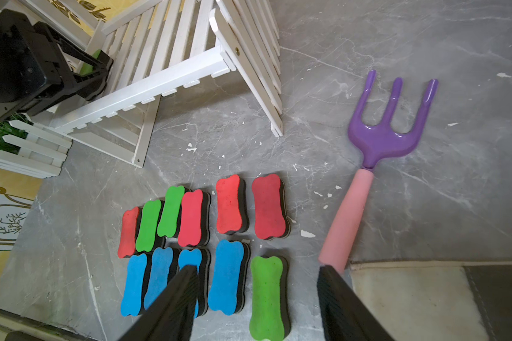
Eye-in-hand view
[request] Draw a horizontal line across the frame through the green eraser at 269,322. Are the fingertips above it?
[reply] yes
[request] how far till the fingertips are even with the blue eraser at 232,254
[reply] 10.8 cm
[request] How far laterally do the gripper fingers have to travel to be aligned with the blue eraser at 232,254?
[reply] 2.6 cm left
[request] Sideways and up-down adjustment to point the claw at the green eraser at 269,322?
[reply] 1.4 cm right; 13.4 cm down
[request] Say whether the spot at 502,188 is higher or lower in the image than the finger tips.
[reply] higher
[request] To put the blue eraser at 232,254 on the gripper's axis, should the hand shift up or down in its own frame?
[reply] down
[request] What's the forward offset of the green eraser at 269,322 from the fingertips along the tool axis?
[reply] 5.1 cm
